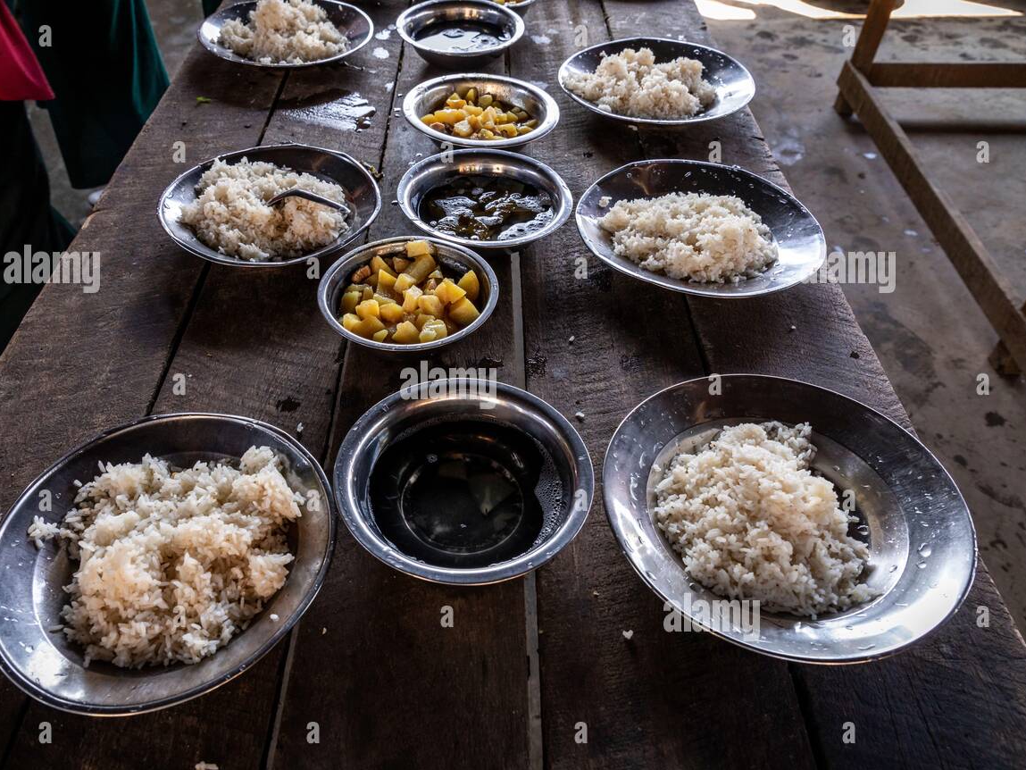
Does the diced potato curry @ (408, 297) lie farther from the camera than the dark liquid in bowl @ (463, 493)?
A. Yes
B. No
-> A
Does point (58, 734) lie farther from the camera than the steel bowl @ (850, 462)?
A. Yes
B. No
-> B
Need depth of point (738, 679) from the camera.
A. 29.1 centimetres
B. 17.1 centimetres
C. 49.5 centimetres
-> C
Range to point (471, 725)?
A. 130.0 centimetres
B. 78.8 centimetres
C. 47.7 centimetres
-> C
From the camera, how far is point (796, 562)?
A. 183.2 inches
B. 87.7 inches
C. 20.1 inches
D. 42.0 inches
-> C
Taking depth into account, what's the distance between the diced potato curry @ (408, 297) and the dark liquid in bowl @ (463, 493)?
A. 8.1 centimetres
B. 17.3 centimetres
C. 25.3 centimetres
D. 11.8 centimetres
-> B
